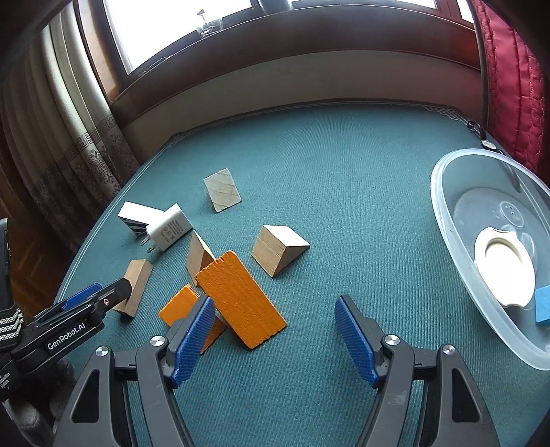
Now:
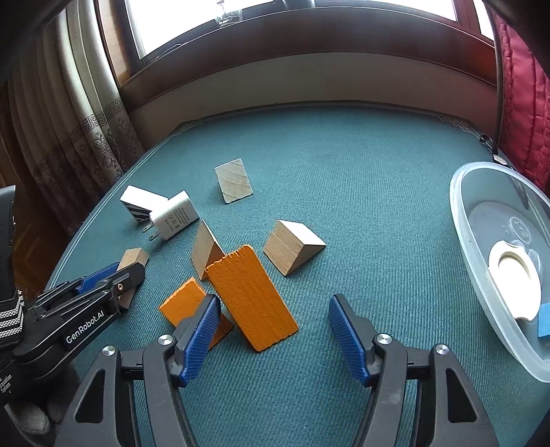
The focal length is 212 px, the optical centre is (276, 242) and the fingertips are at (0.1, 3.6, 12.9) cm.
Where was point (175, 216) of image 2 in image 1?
[170, 228]
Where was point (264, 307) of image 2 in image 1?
[252, 306]
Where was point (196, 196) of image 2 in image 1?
[188, 207]
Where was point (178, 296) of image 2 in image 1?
[174, 302]
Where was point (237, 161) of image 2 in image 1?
[224, 171]
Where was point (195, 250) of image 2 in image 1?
[189, 258]
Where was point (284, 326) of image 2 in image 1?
[273, 323]
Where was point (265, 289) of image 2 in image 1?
[251, 290]
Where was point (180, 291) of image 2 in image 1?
[176, 296]
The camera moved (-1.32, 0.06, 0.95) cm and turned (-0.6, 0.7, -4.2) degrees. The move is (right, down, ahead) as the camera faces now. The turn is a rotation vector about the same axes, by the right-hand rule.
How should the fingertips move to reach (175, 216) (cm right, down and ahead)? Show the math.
In image 1: (170, 228)
Lens distortion: small
Without the rotation = (170, 228) rotated by (0.6, -0.7, 4.2) degrees = (168, 218)
Shift in x = 168 - 175 = -7 px, too small to triangulate
Depth by eye: about 18.5 cm
Right of the camera: about -9.6 cm
Down from the camera: about -2.5 cm
From the fingertips = (right, down, depth) - fingertips = (-9.6, -2.5, 18.5) - (0.1, 3.6, 12.9) = (-9.7, -6.1, 5.6) cm
If I closed now, would that point be between the fingertips? no
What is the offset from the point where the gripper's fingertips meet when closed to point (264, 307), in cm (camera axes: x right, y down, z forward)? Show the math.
In image 1: (252, 306)
Lens distortion: too large to triangulate
Depth by eye: about 11.5 cm
Right of the camera = (x - centre x) * depth / focal length = (264 - 276) * 11.5 / 212 = -0.7 cm
Down from the camera = (y - centre y) * depth / focal length = (307 - 242) * 11.5 / 212 = 3.5 cm
From the fingertips = (right, down, depth) - fingertips = (-0.7, 3.5, 11.5) - (0.1, 3.6, 12.9) = (-0.8, -0.1, -1.4) cm
If I closed now, would that point be between the fingertips? yes
